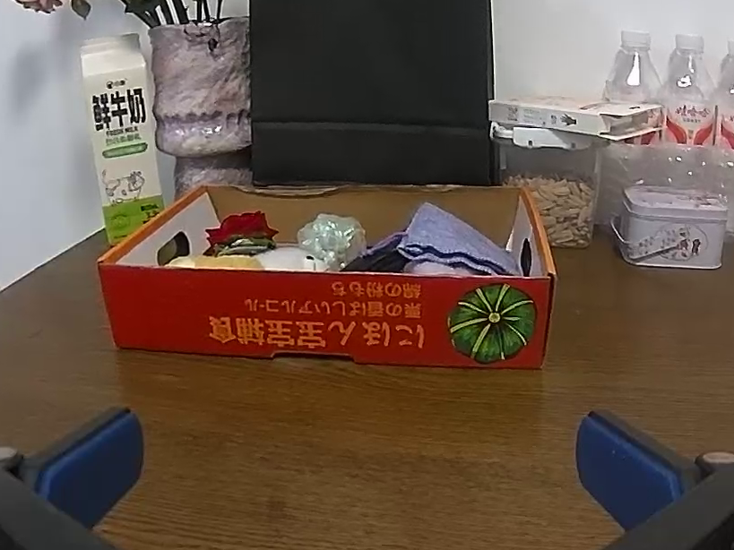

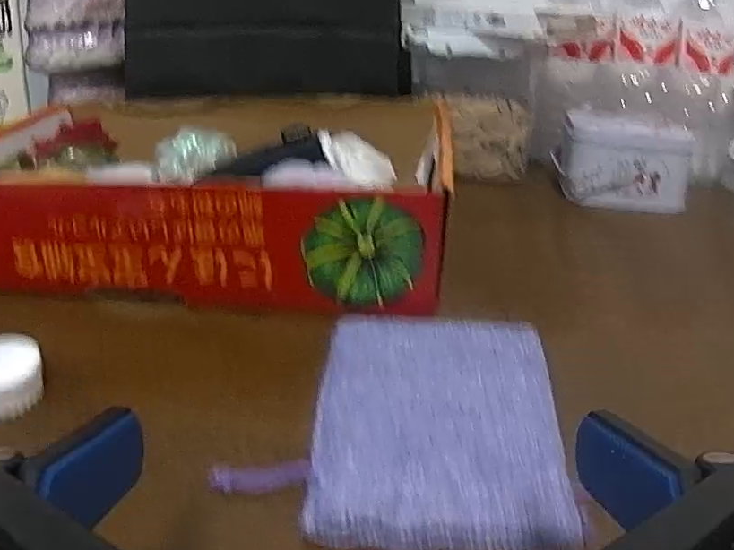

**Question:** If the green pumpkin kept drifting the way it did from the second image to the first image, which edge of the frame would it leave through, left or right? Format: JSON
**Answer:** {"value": "right"}

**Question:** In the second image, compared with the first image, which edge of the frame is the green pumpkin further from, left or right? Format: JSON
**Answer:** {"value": "right"}

